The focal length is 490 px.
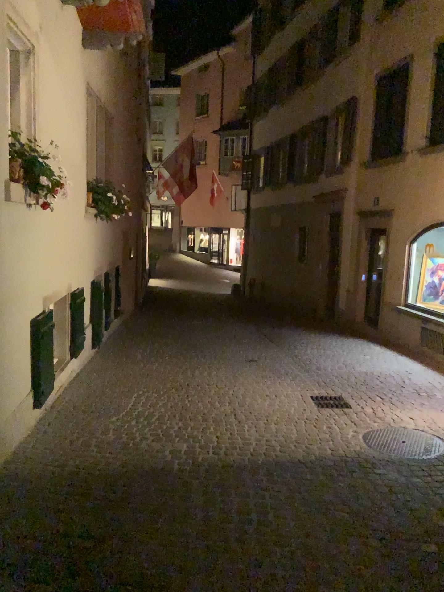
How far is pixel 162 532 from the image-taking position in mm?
2836

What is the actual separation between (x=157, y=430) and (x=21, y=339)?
143 cm

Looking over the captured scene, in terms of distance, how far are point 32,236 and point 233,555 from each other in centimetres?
286

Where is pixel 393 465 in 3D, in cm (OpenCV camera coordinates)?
(138, 140, 394)

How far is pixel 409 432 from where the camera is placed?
464 cm

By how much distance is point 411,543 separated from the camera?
284 cm

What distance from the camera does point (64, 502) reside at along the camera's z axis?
3111mm

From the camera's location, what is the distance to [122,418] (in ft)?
15.2

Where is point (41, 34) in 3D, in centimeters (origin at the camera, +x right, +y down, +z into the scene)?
(-159, -226, 437)

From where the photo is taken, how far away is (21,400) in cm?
393

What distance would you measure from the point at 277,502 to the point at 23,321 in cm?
242

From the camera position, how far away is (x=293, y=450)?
4121 millimetres

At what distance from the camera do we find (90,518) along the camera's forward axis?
116 inches

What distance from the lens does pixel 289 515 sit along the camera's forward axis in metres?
3.07

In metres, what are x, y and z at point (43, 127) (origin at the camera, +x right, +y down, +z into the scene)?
(-1.55, -1.42, 4.30)

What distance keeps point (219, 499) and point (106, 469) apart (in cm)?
91
